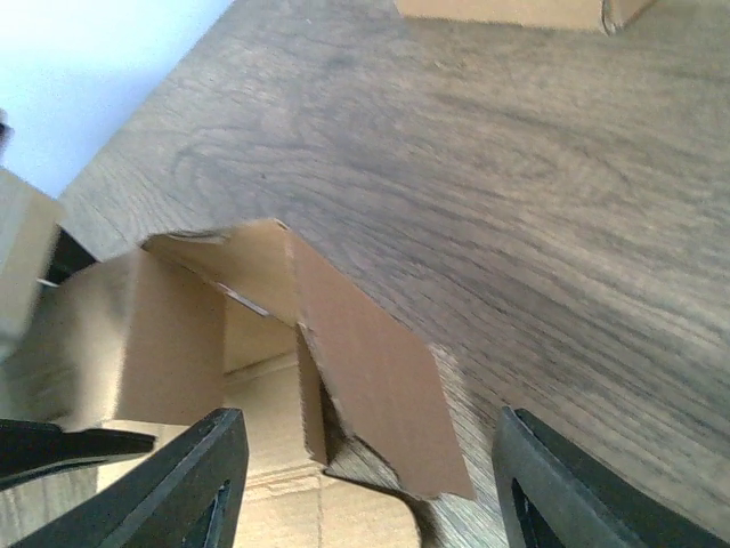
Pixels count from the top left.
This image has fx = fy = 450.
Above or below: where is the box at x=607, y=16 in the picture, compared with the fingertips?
Above.
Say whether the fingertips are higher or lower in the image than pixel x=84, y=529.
Higher.
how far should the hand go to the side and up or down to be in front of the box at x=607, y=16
Right 0.124 meters, up 0.096 meters.
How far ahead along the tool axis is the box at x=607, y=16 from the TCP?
Around 0.197 meters.
